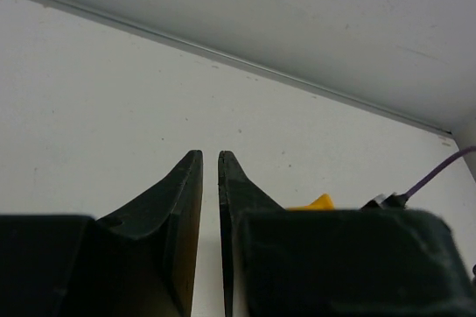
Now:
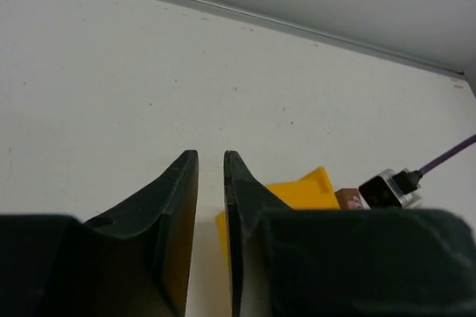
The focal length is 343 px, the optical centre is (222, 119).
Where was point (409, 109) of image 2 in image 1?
[400, 162]
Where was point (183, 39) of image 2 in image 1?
[195, 84]
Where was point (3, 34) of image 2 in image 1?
[38, 68]
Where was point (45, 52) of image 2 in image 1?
[73, 86]
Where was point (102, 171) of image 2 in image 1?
[115, 196]
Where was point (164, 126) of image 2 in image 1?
[174, 160]
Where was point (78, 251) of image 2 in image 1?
on the gripper
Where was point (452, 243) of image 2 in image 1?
on the gripper
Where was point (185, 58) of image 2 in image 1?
[196, 100]
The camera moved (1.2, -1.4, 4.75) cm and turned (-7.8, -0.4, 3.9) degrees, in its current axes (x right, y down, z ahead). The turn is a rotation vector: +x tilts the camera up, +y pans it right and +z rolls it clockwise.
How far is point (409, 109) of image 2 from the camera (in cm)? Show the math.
Match in image 1: (400, 162)
Lens distortion: small
With the camera's turn undone = (400, 162) rotated by (7.8, 0.4, -3.9) degrees = (403, 103)
Parallax in x = 403 - 409 = -6 px, too small to triangulate
Estimated depth ≈ 66.3 cm
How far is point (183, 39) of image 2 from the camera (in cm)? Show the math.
Match in image 1: (195, 84)
Lens distortion: small
With the camera's turn undone = (195, 84) rotated by (7.8, 0.4, -3.9) degrees = (193, 38)
Parallax in x = 193 - 183 = 10 px
Pixels from centre = 193 - 222 = -29 px
Depth = (focal length · move right - pixels from centre · move ahead) / parallax = (343 · 1.2 - (-29) · 4.75) / 10 = (411.6 - (-137.75)) / 10 = 549.35 / 10 = 54.9 cm
